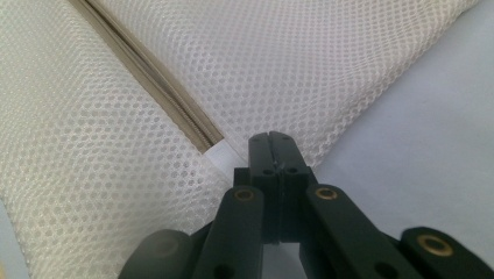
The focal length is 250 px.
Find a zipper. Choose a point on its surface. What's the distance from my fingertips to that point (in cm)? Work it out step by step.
Where the fingertips would meet: at (266, 154), depth ≈ 11.2 cm
Zipper: at (152, 74), depth ≈ 13.0 cm
Forward = object depth - fingertip depth = 13.0 - 11.2 = 1.8 cm
Right of the fingertips ≈ -5.7 cm
Down from the fingertips ≈ -4.0 cm
Straight-line distance = sqrt(forward^2 + right^2 + down^2) = sqrt(1.8^2 + (-5.7)^2 + (-4.0)^2) = 7.2 cm
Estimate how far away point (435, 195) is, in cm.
11.1
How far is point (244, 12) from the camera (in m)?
0.17
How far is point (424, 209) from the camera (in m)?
0.11
